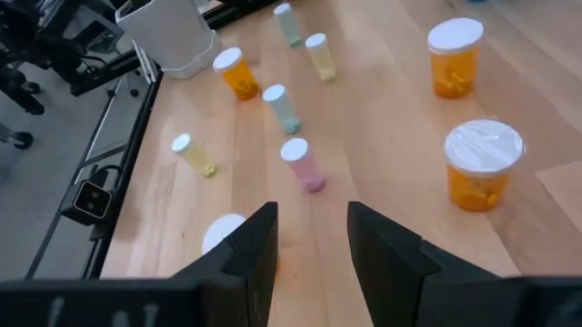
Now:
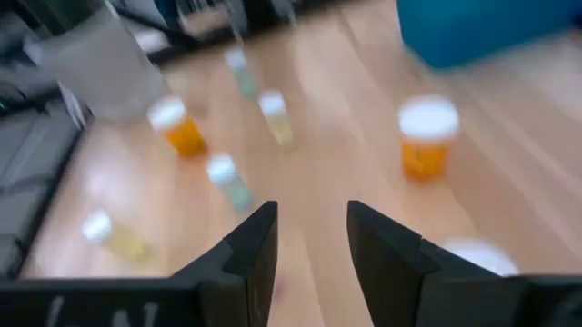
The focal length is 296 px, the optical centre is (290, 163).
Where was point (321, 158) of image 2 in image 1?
[360, 88]
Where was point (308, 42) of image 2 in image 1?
out of view
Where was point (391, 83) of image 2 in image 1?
[428, 18]
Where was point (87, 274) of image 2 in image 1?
[173, 187]
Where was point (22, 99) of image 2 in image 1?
[104, 67]
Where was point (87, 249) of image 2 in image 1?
[171, 171]
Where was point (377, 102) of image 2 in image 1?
[414, 36]
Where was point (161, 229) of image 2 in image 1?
[226, 152]
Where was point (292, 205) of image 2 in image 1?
[334, 126]
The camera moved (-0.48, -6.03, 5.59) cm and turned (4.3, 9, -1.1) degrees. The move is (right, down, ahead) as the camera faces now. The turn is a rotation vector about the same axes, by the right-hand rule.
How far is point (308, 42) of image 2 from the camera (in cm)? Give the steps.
Same point in image 1: out of view, so can't triangulate
Depth by eye ≈ 50.9 cm
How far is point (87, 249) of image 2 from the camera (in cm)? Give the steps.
Same point in image 1: (171, 171)
Lens distortion: small
Without the rotation = (171, 171) rotated by (-4.3, -9, 1.1) degrees = (112, 192)
Parallax in y = 192 - 249 = -57 px
Pixels from centre = 192 - 163 = 29 px
Depth = (focal length × move down - pixels from centre × move ahead) / parallax = (296 × (-6.03) - 29 × 5.59) / (-57) = (-1784.88 - 162.11) / (-57) = -1946.99 / (-57) = 34.2 cm
